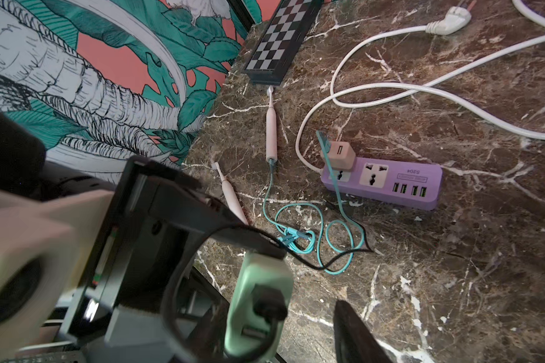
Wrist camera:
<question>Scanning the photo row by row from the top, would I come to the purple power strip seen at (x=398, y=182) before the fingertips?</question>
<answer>Yes.</answer>
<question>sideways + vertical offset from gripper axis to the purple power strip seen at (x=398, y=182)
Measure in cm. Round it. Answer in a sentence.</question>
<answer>To center the purple power strip seen at (x=398, y=182) on the tool axis, the gripper moves 16 cm to the right and 3 cm down.</answer>
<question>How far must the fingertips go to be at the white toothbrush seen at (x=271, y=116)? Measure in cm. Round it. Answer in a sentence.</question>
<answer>I'd put it at 45 cm.</answer>
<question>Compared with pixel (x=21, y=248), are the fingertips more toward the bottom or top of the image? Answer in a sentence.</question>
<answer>The fingertips are nearer the bottom of the image than pixel (x=21, y=248).</answer>
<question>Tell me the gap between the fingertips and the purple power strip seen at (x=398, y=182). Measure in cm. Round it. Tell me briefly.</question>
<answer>Around 26 cm to the purple power strip seen at (x=398, y=182).</answer>
